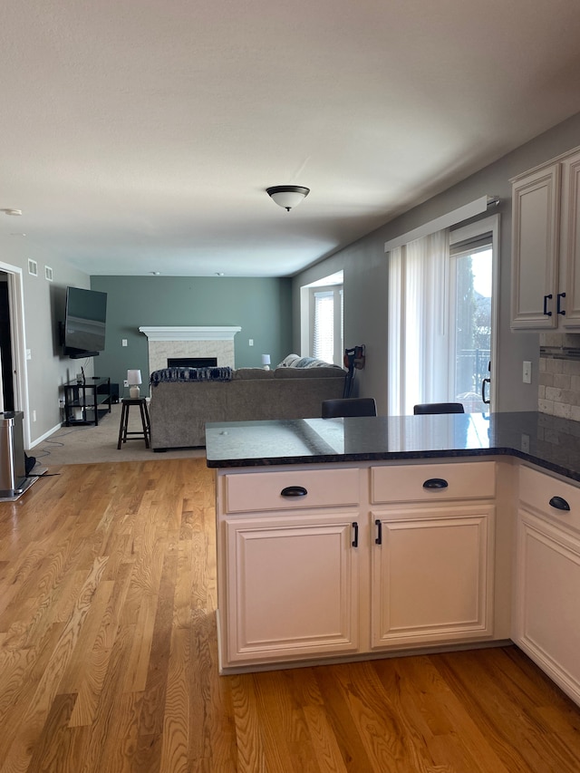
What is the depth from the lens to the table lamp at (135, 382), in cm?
682.0
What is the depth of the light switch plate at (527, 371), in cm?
343.6
